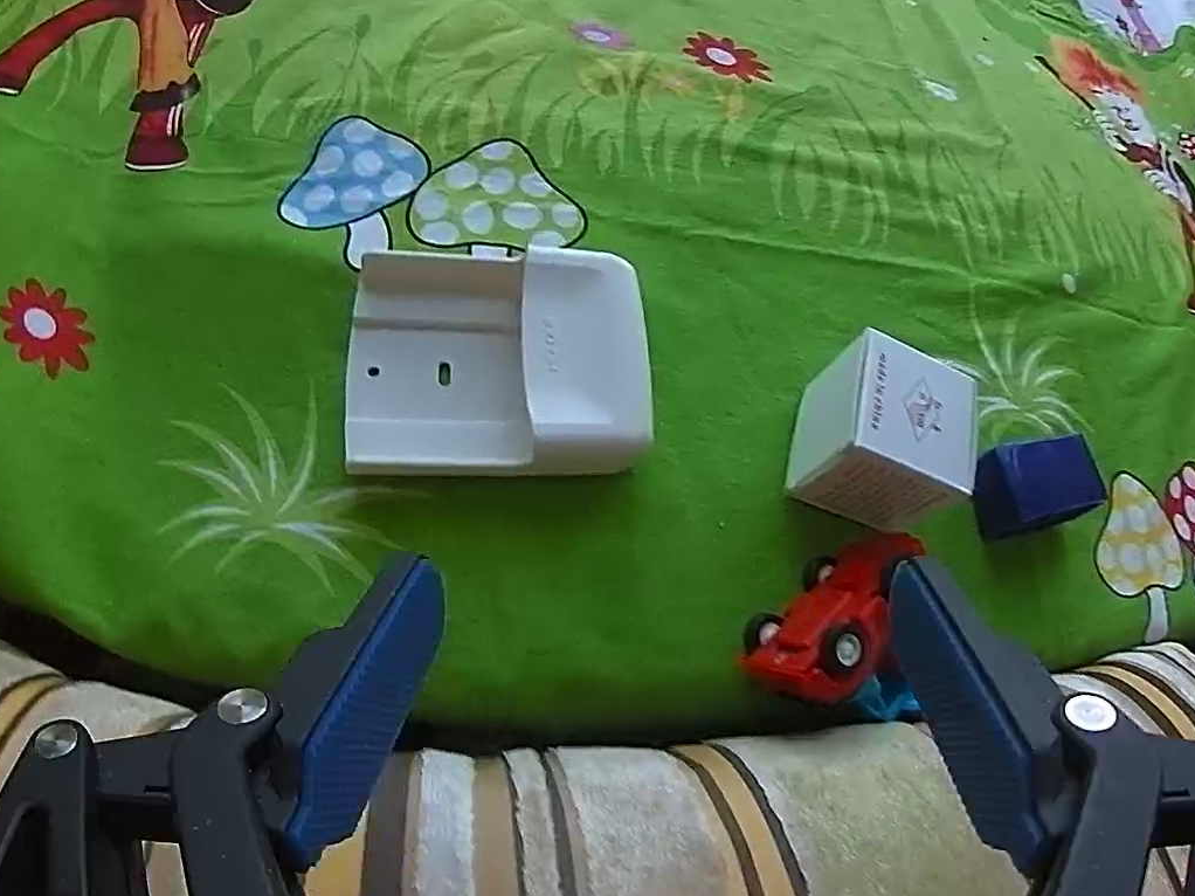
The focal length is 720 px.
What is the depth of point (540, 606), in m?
0.181
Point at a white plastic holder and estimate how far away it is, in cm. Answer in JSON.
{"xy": [502, 367], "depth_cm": 20.4}
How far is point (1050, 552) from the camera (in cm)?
23.3
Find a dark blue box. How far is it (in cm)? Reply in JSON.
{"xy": [1040, 484], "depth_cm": 21.5}
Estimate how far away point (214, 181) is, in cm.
20.5
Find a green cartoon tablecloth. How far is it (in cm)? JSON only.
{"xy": [677, 145], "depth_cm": 26.7}
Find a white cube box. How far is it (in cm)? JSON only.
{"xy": [882, 432], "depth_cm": 18.3}
